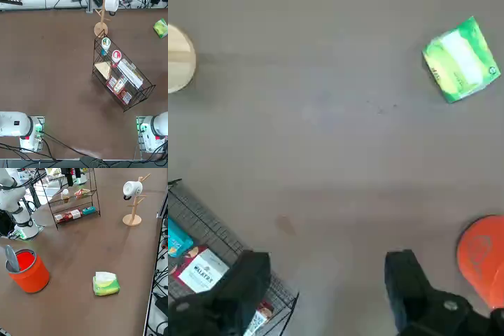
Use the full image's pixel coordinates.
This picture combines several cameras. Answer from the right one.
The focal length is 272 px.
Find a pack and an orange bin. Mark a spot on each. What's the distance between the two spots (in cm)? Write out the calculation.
Pack: at (460, 60), depth ~ 52.4 cm
Orange bin: at (502, 255), depth ~ 48.4 cm
Difference in the image plane ~ 37.2 cm
Depth difference = 52.4 - 48.4 = 4.0 cm
Total distance = sqrt(difference in the image plane**2 + depth difference**2) = sqrt(37.2**2 + 4.0**2) = 37.4 cm
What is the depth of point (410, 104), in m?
0.60
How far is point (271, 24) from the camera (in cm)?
58.5
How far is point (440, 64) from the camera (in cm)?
54.4
